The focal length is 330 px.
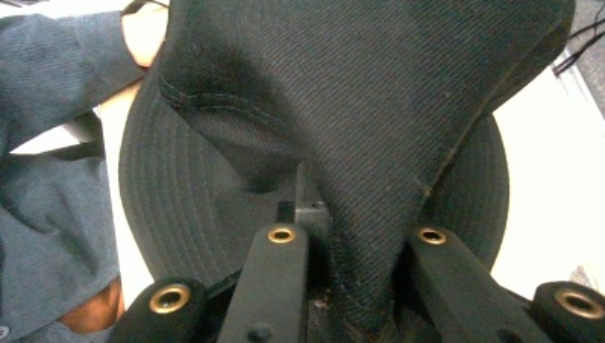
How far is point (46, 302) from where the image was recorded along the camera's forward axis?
34.7 centimetres

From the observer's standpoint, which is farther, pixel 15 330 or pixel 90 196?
pixel 90 196

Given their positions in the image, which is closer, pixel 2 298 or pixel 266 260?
pixel 266 260

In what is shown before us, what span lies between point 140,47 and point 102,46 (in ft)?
0.124

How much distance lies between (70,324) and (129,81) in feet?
0.929

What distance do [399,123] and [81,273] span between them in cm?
43.2

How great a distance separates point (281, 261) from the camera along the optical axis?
0.068 meters

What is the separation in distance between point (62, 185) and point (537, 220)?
60.9 centimetres

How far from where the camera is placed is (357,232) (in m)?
0.070

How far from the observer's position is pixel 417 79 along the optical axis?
2.63 inches

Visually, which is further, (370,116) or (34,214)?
(34,214)

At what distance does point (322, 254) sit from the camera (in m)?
0.084

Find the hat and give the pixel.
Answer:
(378,87)

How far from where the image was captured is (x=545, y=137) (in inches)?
17.23

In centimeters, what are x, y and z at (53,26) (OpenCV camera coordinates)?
(-26.6, -15.5, 35.1)

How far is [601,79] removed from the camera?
3.648 feet

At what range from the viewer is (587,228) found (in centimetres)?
40.3

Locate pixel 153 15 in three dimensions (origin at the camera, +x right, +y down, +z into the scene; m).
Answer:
(-0.168, -0.176, 0.371)
